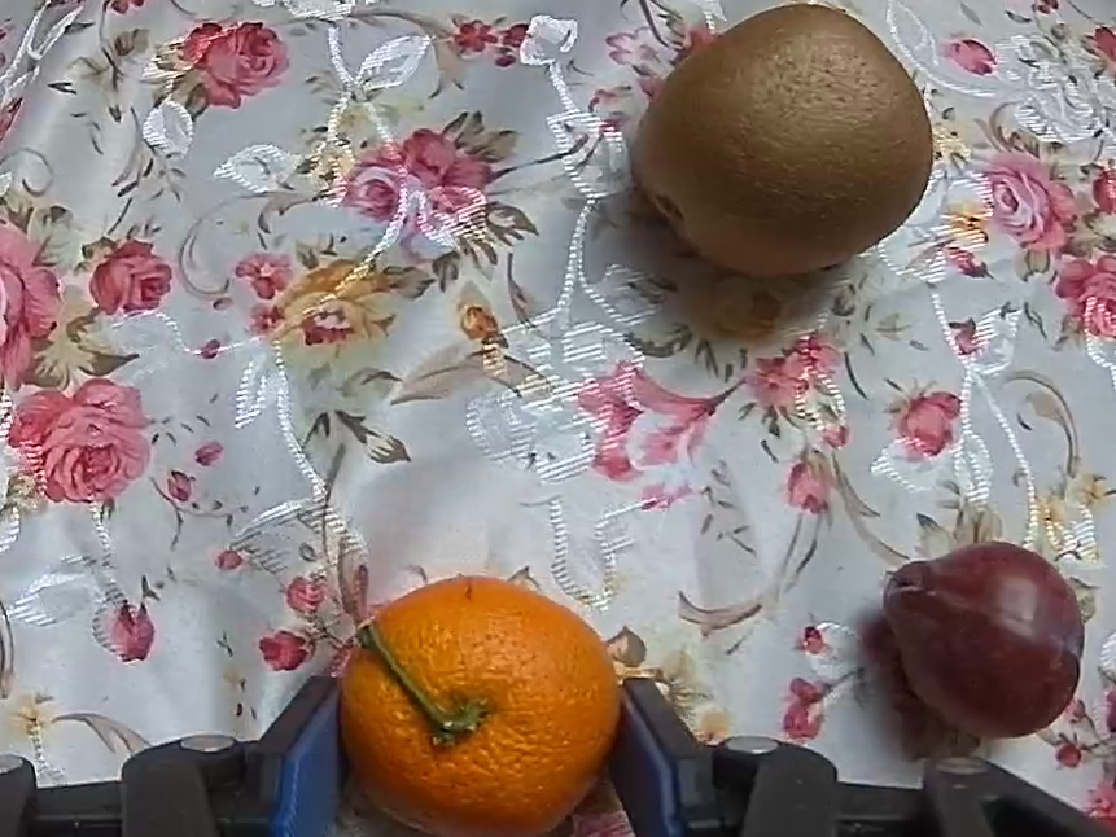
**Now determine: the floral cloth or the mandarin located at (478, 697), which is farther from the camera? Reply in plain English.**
Of the floral cloth and the mandarin located at (478, 697), the one with the larger depth is the floral cloth.

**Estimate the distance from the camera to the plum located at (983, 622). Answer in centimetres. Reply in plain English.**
The distance between the lens and the plum located at (983, 622) is 15.1cm.

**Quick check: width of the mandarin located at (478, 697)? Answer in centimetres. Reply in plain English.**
The mandarin located at (478, 697) has a width of 3.8cm.

